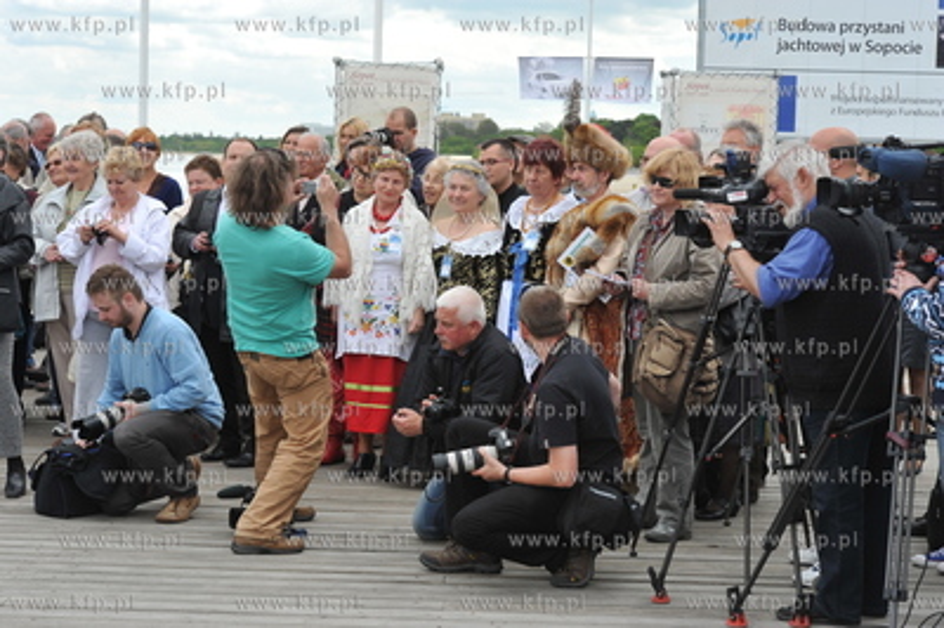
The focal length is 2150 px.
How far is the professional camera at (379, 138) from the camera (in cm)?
1215.0
